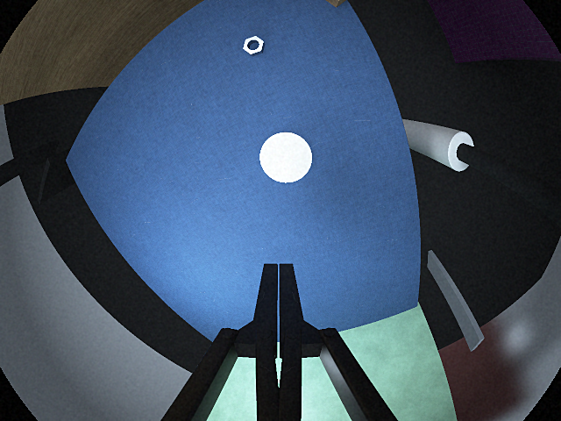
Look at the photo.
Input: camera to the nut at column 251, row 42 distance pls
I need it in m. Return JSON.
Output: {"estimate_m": 0.258}
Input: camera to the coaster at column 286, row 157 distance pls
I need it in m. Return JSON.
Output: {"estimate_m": 0.359}
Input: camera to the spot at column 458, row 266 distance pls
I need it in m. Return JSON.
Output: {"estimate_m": 1.264}
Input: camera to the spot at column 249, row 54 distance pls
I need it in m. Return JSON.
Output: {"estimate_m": 0.276}
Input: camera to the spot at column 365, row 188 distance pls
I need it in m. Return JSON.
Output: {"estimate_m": 0.377}
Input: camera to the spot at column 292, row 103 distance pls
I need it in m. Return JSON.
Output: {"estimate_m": 0.315}
